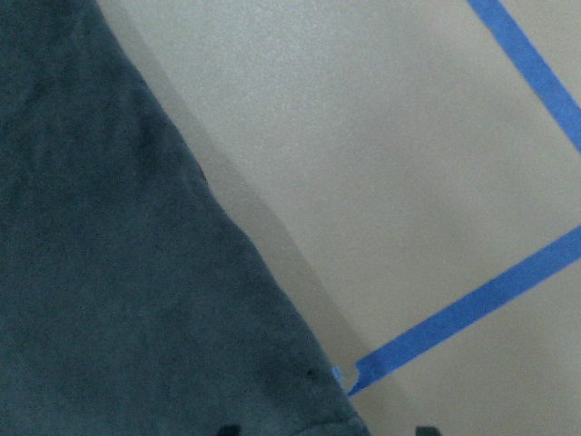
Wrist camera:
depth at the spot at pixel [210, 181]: 17.6cm
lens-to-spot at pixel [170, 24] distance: 18.5cm
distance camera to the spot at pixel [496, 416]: 15.5cm
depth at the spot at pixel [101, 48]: 18.3cm
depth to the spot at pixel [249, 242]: 16.8cm
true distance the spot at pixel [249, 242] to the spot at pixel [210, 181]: 3.1cm
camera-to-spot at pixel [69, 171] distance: 17.9cm
